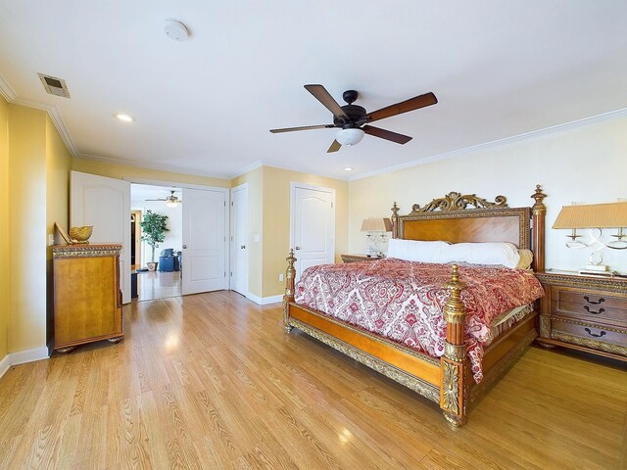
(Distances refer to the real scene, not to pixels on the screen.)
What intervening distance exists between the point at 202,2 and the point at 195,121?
63.7 inches

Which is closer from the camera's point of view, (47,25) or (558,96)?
(47,25)

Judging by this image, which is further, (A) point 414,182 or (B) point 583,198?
(A) point 414,182

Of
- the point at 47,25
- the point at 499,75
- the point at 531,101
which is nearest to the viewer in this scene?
the point at 47,25

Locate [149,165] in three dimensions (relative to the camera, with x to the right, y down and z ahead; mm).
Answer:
(-2793, -1175, 4570)

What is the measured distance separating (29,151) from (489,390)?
443cm

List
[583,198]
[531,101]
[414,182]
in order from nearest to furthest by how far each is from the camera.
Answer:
[531,101]
[583,198]
[414,182]

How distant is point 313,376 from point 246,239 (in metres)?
3.10

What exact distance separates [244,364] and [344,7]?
2714 mm

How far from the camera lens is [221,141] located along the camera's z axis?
11.4 ft

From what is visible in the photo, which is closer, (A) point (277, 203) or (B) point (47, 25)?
(B) point (47, 25)

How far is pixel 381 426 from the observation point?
1.69 m

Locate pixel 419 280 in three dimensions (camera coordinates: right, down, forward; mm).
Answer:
(882, 378, 2229)

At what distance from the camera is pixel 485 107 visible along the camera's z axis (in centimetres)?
254

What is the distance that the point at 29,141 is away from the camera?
2.47 m

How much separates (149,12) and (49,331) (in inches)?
122

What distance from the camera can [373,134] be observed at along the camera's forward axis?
7.77 feet

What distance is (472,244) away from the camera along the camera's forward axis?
3389mm

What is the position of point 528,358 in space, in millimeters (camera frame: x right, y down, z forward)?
(2107, 1214, 2631)

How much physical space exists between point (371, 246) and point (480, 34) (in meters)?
3.86

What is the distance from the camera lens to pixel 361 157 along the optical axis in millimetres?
4121

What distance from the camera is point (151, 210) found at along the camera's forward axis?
898 centimetres

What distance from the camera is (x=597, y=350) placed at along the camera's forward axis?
2.53 meters
